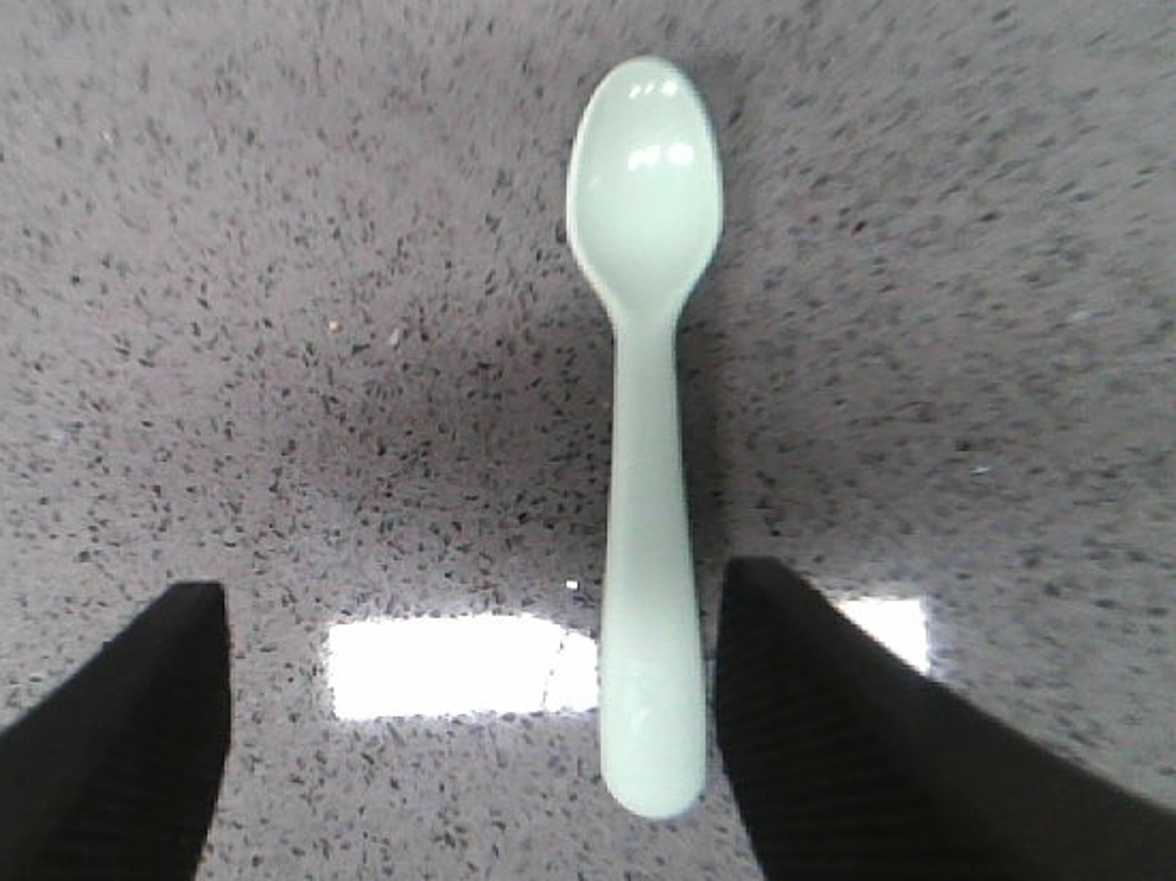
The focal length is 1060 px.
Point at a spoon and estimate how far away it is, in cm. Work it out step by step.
Location: (646, 195)
Opposite edges: (644, 58), (644, 815)
Apparent size = 815 - 58 = 757 px
Actual size ≈ 16.2 cm
Depth = focal length * actual size / apparent size = 1060 * 16.2 / 757 = 22.7 cm
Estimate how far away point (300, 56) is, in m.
0.25
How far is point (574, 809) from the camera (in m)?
0.23
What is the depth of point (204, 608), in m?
0.11
